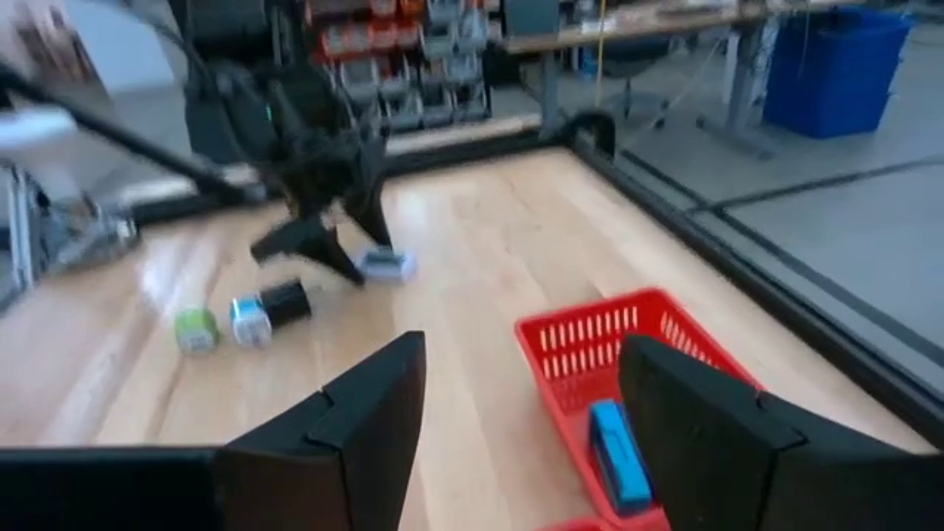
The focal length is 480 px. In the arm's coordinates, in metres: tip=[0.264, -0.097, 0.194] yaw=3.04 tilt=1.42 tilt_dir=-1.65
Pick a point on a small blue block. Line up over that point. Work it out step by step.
Small blue block: pixel (611, 435)
Going straight down, the gripper lands: below the image
Offset right in the image ≈ 0.052 m
Offset up in the image ≈ 0.102 m
Image right, in the arm's axes = (cos(yaw), sin(yaw)) = (cos(3.04), sin(3.04)) = (-0.995, 0.101)
Image up, in the arm's axes = (-sin(yaw), cos(yaw)) = (-0.101, -0.995)
Move = offset right × image right + offset up × image up = 0.052 × (-0.995, 0.101) + 0.102 × (-0.101, -0.995) = (-0.062, -0.096) m
Goal = tip + move = (0.264, -0.097) + (-0.062, -0.096) = (0.202, -0.193) m
Length of the move = √((-0.062)² + (-0.096)²) = 0.114 m
Lined up already (within 0.02 m)? 0.114 ≥ 0.02, so no
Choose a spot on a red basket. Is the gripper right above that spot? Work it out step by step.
Red basket: pixel (568, 338)
Going straight down, the gripper lands: below the image
Offset right in the image ≈ 0.041 m
Offset up in the image ≈ 0.185 m
Image right, in the arm's axes = (cos(yaw), sin(yaw)) = (cos(3.04), sin(3.04)) = (-0.995, 0.101)
Image up, in the arm's axes = (-sin(yaw), cos(yaw)) = (-0.101, -0.995)
Move = offset right × image right + offset up × image up = 0.041 × (-0.995, 0.101) + 0.185 × (-0.101, -0.995) = (-0.059, -0.180) m
Goal = tip + move = (0.264, -0.097) + (-0.059, -0.180) = (0.205, -0.277) m
Length of the move = √((-0.059)² + (-0.180)²) = 0.189 m
Lined up (within 0.02 m)? 0.189 ≥ 0.02, so no
